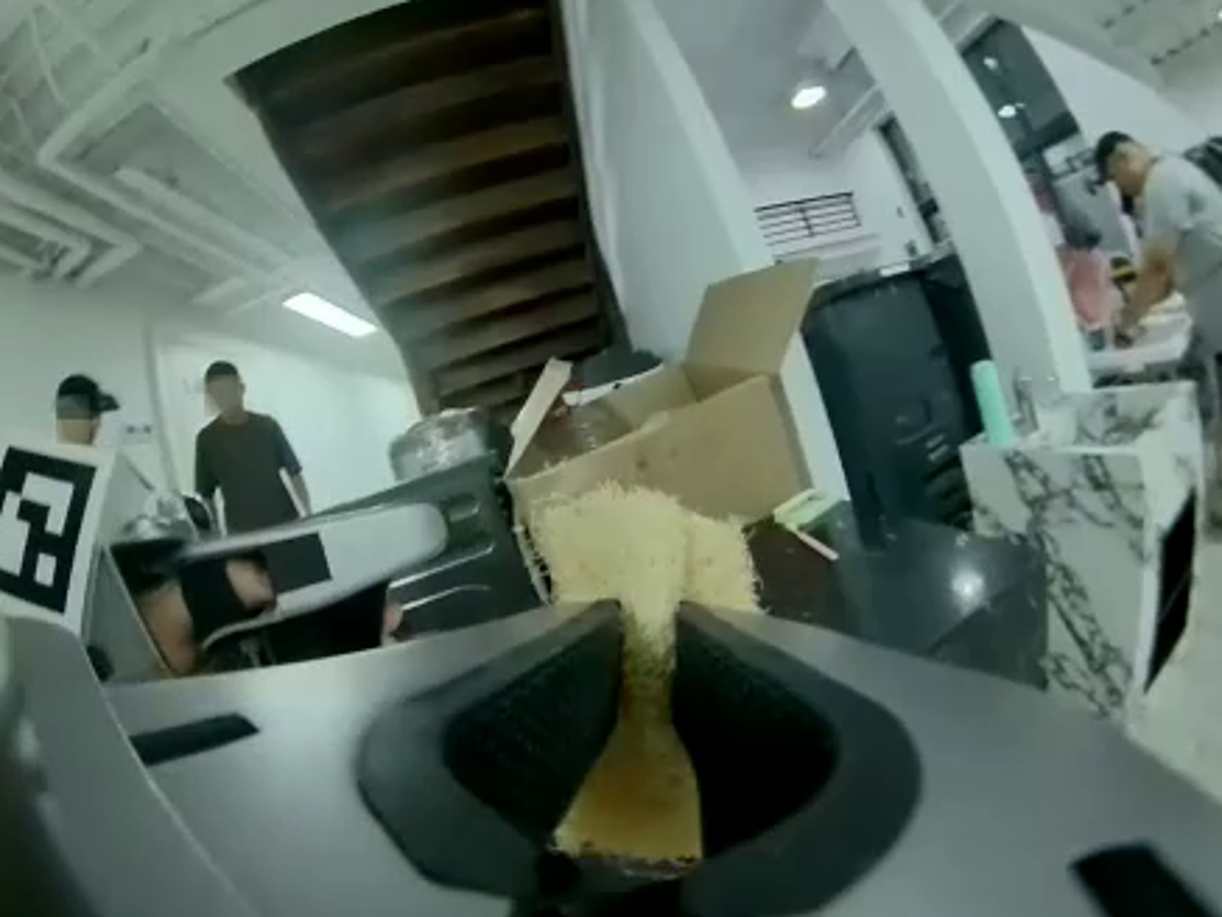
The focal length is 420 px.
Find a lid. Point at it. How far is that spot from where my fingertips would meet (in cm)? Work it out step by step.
Where the fingertips would meet: at (617, 600), depth ~ 10.7 cm
Lid: at (748, 320), depth ~ 94.6 cm
Ahead = object depth - fingertip depth = 94.6 - 10.7 = 83.9 cm
Right of the fingertips ~ 24.7 cm
Down from the fingertips ~ -24.1 cm
Straight-line distance = sqrt(ahead**2 + right**2 + down**2) = sqrt(83.9**2 + 24.7**2 + (-24.1)**2) = 90.7 cm
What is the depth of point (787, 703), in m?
0.06
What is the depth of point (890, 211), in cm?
495.5
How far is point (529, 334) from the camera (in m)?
2.50
